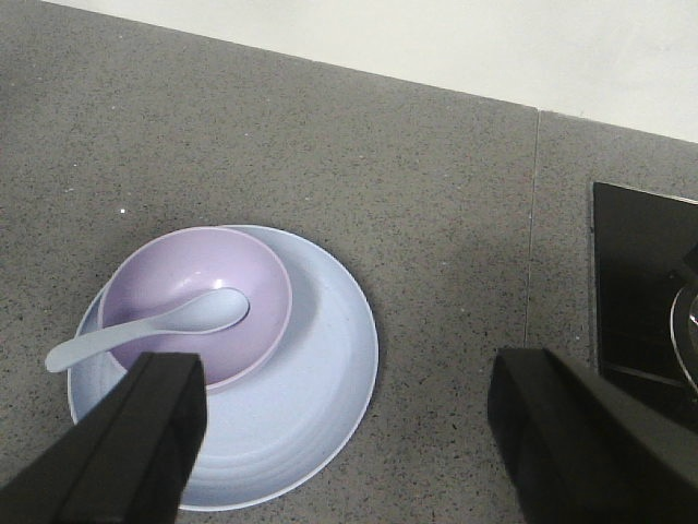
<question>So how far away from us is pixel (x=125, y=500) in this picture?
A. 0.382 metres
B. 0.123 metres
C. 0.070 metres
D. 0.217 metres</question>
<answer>C. 0.070 metres</answer>
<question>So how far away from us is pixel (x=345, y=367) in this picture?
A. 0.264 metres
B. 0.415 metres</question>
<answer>B. 0.415 metres</answer>
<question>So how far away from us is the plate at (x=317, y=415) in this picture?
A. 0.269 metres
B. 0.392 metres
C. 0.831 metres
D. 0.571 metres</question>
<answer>B. 0.392 metres</answer>
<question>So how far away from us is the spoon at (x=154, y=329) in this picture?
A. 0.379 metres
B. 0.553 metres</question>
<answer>A. 0.379 metres</answer>
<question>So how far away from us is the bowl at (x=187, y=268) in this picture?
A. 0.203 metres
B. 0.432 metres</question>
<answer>B. 0.432 metres</answer>
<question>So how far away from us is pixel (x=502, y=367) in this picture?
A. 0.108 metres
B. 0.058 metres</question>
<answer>A. 0.108 metres</answer>
